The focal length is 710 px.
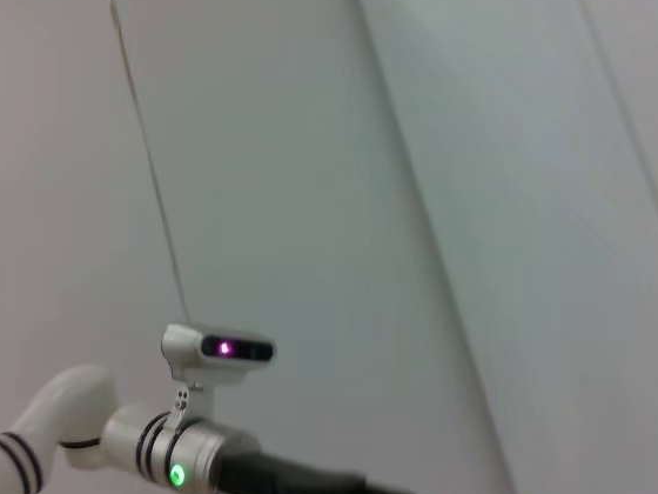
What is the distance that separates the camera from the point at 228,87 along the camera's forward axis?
1.012 m

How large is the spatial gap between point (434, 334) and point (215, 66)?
0.491m

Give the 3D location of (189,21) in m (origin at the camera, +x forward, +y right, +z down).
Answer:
(1.019, -0.197, -0.319)

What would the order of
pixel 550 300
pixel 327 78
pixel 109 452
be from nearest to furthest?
pixel 109 452 < pixel 550 300 < pixel 327 78

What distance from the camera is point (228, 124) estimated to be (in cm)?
99.9

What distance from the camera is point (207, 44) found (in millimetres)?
1019

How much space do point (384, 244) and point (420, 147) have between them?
0.148 m

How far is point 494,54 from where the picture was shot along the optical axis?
33.55 inches

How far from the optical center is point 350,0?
1110mm

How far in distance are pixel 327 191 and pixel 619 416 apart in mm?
484

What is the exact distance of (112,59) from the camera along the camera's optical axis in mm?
974

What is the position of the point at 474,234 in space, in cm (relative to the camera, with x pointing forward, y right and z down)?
(93.9, 19.2, -1.6)

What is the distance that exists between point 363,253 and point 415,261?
0.262 ft

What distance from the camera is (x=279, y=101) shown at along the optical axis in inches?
40.53

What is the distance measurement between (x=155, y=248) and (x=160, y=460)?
393 millimetres

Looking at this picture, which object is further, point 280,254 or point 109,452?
point 280,254

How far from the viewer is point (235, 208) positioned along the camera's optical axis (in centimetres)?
97.1

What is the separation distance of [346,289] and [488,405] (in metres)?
0.247

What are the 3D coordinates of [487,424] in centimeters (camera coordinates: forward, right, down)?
(97.0, 21.5, 24.1)

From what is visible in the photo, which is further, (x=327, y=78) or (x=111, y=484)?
(x=327, y=78)

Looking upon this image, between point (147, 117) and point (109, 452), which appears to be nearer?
point (109, 452)

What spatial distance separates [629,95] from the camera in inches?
27.01

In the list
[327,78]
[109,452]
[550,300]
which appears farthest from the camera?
[327,78]
